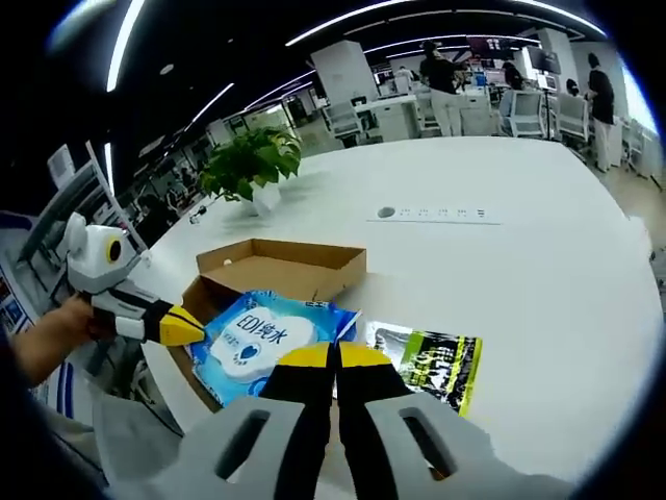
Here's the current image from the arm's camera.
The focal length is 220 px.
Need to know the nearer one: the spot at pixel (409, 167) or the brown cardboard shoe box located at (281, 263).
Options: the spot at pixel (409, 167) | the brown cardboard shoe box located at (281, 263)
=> the brown cardboard shoe box located at (281, 263)
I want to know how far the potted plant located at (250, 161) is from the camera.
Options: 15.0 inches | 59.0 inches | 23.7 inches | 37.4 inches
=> 23.7 inches
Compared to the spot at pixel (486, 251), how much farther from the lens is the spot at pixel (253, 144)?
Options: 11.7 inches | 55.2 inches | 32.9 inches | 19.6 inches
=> 11.7 inches
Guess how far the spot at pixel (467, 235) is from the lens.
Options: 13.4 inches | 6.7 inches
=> 13.4 inches
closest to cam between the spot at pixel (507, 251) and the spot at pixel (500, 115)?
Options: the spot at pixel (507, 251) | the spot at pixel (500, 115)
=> the spot at pixel (507, 251)
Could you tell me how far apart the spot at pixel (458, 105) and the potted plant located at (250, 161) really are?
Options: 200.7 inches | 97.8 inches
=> 97.8 inches
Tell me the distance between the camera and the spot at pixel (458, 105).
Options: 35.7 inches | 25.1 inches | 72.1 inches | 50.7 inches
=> 72.1 inches
